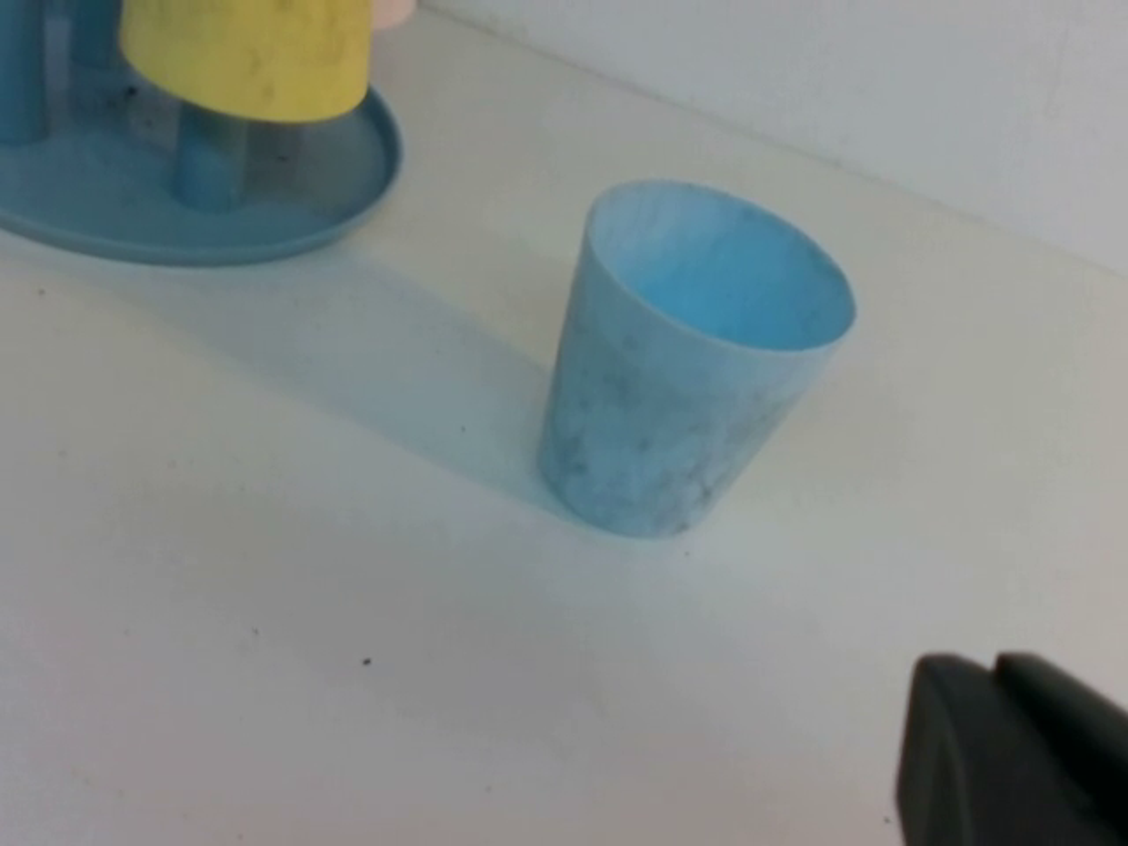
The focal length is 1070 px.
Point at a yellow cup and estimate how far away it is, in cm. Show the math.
Pixel: (265, 60)
Edge pixels: (129, 60), (367, 60)
Size in the image = 367 - 129 = 238 px
Physical size ≈ 6.9 cm
Distance from the camera = focal length * physical size / size in the image = 1070 * 6.9 / 238 = 31.0 cm
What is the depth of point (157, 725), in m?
0.235
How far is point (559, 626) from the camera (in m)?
0.284
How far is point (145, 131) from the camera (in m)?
0.387
